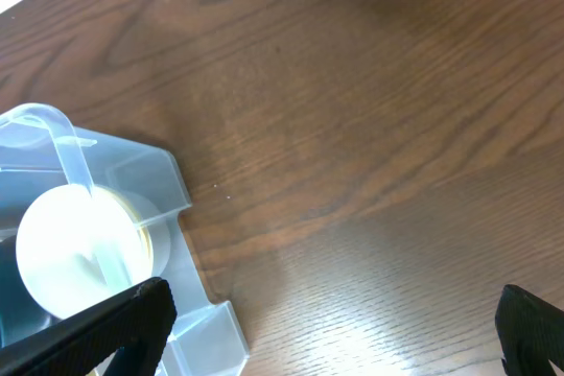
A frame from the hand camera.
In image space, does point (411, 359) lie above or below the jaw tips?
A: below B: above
A
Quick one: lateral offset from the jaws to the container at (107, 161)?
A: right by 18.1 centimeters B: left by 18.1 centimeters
B
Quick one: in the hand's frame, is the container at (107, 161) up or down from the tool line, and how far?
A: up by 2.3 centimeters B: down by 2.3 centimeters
B
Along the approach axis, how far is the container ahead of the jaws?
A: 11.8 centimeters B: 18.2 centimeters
B
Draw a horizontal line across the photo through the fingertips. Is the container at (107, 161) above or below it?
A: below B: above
B
